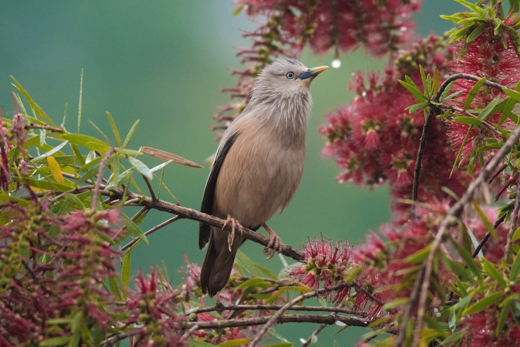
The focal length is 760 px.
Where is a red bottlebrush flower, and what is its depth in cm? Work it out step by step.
Pixel: (393, 130)
Edge pixels: (394, 208), (399, 51)
Span in pixels = sqrt((399 - 394)**2 + (208 - 51)**2) = 157 px
True span ~ 13.3 cm
Depth = focal length * true span / span in pixels = 760 * 13.3 / 157 = 64.4 cm
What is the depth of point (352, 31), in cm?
71.9
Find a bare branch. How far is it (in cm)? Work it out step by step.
Pixel: (201, 218)
Edge pixels: (101, 190), (306, 257)
Span in pixels = sqrt((306 - 101)**2 + (257 - 190)**2) = 216 px
True span ~ 14.5 cm
Depth = focal length * true span / span in pixels = 760 * 14.5 / 216 = 51.0 cm
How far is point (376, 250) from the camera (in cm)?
37.2
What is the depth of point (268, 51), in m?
0.698
